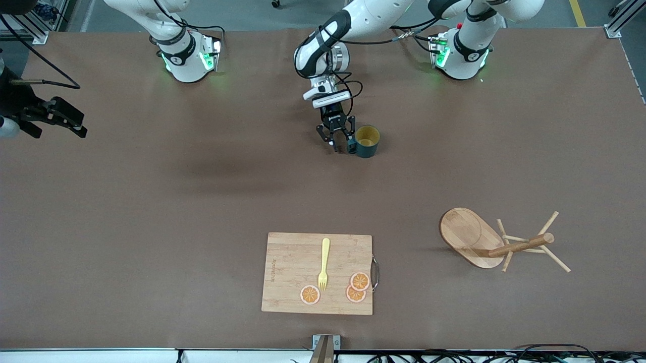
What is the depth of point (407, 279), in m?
1.021
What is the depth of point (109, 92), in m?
1.282
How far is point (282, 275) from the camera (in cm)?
101.4
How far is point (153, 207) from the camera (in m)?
1.117
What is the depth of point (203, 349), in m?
0.970
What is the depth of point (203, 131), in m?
1.217
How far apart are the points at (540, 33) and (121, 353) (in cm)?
187.5
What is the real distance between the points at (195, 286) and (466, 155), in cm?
99.6
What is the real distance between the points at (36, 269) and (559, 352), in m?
1.586
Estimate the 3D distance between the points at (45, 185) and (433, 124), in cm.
137.6
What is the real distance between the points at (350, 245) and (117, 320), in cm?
73.1
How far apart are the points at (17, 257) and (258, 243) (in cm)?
76.5
